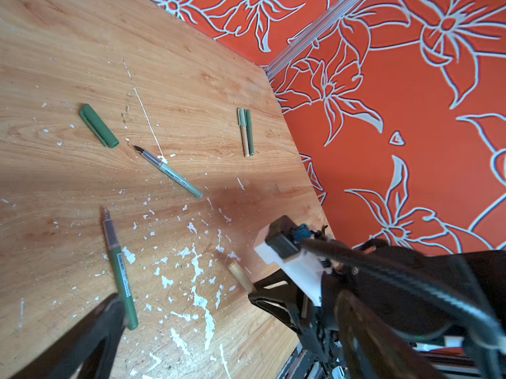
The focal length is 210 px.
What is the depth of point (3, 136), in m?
0.206
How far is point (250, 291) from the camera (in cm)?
33.3
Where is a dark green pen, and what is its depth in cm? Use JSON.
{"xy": [118, 266], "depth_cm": 22.5}
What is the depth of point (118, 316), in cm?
9.3
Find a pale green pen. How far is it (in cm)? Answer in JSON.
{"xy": [168, 171], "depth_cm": 31.7}
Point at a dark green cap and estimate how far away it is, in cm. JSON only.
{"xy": [98, 129], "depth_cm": 26.9}
